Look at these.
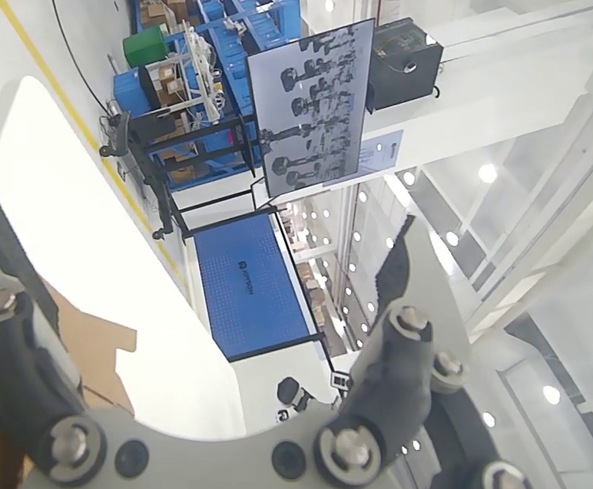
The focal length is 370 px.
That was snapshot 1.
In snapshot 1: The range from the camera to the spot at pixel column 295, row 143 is 275 cm.
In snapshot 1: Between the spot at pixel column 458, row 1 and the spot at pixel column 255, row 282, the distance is 439 cm.
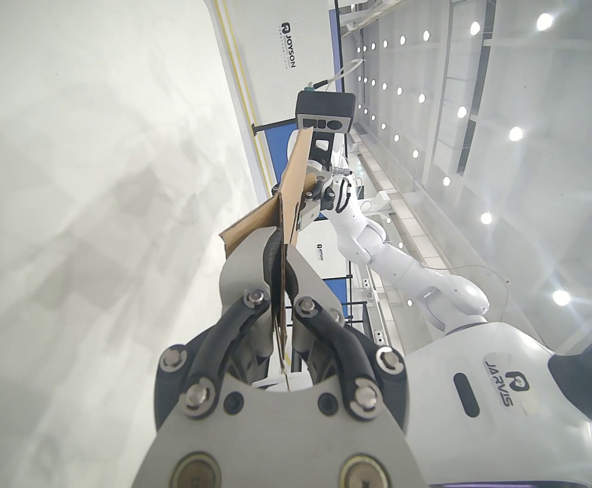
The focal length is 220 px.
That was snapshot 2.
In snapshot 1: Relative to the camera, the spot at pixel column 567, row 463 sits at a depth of 514 cm.
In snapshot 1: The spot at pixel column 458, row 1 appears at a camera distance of 478 cm.
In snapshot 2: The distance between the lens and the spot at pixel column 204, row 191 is 36 cm.
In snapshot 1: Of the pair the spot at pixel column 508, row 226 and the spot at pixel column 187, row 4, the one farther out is the spot at pixel column 508, row 226.
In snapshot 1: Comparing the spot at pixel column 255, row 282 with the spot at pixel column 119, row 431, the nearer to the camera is the spot at pixel column 119, row 431.
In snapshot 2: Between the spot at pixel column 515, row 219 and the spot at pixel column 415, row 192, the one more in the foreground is the spot at pixel column 515, row 219.
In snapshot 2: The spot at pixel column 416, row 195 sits 573 cm from the camera.
